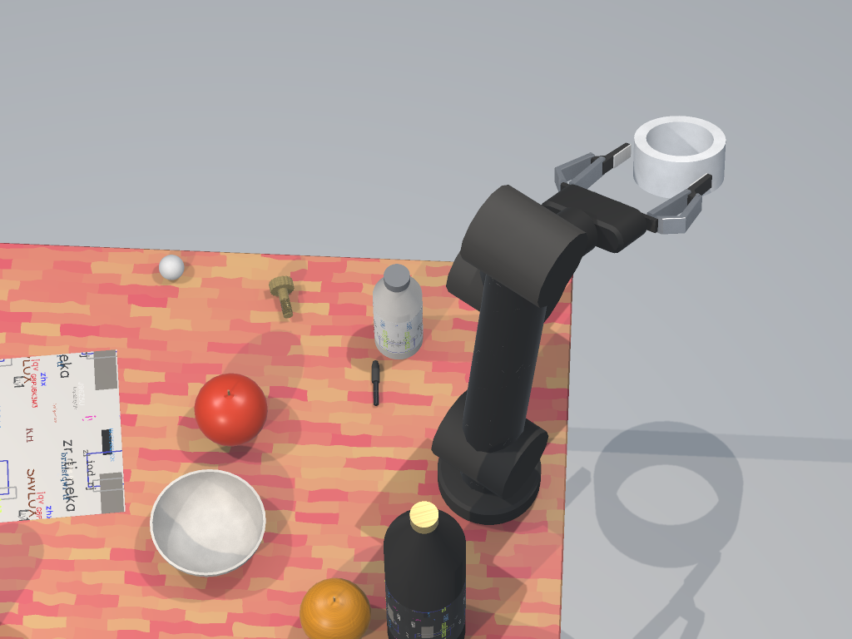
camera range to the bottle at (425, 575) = 350 centimetres
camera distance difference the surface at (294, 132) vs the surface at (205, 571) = 99 centimetres
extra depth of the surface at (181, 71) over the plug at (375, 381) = 92 centimetres
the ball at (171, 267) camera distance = 392 centimetres
